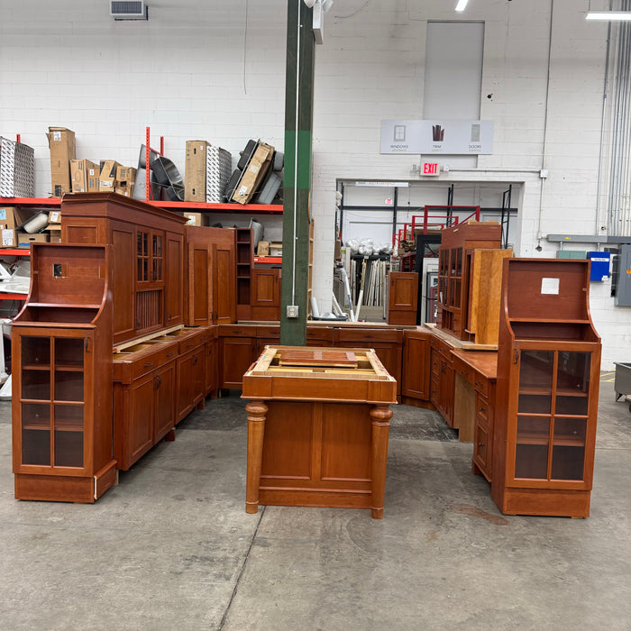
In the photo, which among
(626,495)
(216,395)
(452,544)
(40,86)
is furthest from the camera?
(40,86)

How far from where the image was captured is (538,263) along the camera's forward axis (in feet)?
12.1

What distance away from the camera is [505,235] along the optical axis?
54.9ft

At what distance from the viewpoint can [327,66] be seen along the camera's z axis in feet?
27.6

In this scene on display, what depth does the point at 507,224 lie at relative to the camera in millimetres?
16547

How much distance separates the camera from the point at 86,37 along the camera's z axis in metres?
8.42

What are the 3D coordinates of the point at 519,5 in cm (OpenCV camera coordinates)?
(318, -482, 830)

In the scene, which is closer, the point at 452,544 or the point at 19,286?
the point at 452,544

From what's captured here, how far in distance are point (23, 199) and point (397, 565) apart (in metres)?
7.61

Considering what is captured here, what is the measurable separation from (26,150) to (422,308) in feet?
22.4

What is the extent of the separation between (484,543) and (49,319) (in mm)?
3286

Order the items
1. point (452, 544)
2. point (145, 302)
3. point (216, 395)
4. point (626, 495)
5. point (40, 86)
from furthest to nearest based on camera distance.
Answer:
point (40, 86) → point (216, 395) → point (145, 302) → point (626, 495) → point (452, 544)

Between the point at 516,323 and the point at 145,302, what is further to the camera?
the point at 145,302

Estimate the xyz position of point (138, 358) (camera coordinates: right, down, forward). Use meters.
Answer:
(-1.36, 0.33, 4.09)

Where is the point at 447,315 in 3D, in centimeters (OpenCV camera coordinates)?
(156, 1, 630)

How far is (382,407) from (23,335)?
2.45 meters

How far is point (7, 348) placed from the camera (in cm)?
698

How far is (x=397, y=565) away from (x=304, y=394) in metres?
1.18

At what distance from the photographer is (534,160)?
838cm

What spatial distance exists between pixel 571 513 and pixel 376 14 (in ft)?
25.3

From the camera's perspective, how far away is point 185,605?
261 centimetres

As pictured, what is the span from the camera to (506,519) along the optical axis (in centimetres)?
364

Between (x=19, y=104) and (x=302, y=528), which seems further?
(x=19, y=104)
